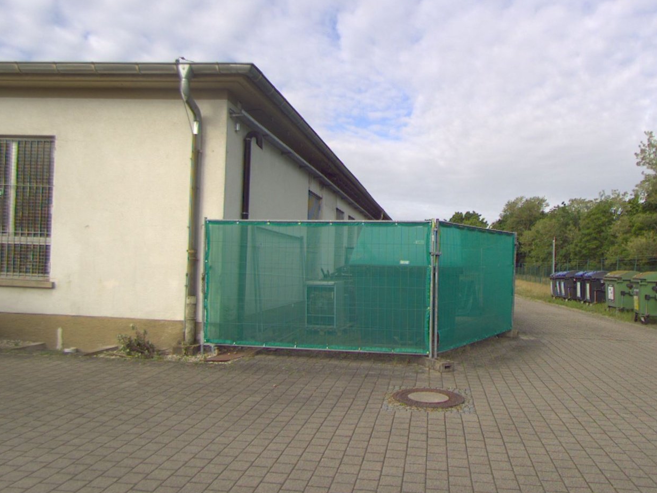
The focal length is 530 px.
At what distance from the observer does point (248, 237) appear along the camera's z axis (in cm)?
947

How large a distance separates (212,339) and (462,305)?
152 inches

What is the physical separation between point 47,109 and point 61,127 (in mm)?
378

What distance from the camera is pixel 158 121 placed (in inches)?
334

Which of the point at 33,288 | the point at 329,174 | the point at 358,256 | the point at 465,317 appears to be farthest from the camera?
the point at 329,174

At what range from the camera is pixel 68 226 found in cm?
869

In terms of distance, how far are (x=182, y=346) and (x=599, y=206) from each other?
73.5 metres

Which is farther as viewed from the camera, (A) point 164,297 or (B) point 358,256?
(A) point 164,297

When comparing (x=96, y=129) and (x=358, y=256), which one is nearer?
(x=358, y=256)

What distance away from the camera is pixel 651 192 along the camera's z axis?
1847 inches

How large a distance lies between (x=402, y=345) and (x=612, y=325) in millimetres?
6647

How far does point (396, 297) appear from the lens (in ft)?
24.8

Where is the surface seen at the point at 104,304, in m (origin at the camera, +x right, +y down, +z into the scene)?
(-3.47, 0.88, 8.56)

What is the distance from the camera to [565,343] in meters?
9.20

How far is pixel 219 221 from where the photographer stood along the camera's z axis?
8099 millimetres

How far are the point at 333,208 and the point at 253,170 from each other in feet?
26.4

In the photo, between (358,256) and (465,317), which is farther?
(465,317)

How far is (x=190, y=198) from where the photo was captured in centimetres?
822

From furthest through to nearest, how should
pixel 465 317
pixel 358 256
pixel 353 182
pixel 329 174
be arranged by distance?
pixel 353 182 → pixel 329 174 → pixel 465 317 → pixel 358 256

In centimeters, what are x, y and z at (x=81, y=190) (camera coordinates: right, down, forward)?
(-386, -84, 870)

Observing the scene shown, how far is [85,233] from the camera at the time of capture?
864cm

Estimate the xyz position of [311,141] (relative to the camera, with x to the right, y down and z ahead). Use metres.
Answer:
(-0.35, -2.31, 12.20)

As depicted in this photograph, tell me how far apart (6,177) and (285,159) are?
16.7 ft
